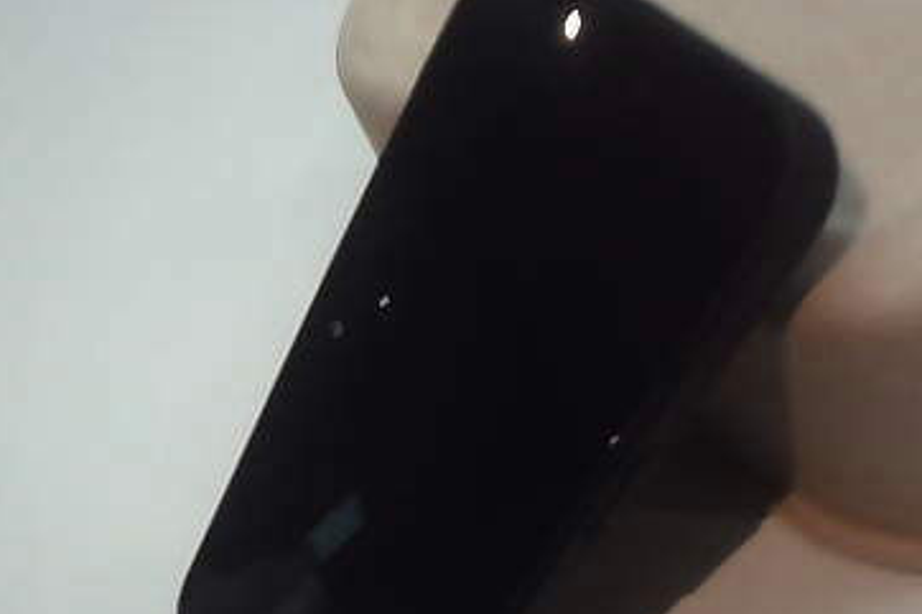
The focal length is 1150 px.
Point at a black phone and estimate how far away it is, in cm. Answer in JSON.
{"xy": [469, 477], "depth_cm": 18.9}
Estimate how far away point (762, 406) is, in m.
0.185
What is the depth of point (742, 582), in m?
0.202
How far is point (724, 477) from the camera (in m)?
0.211
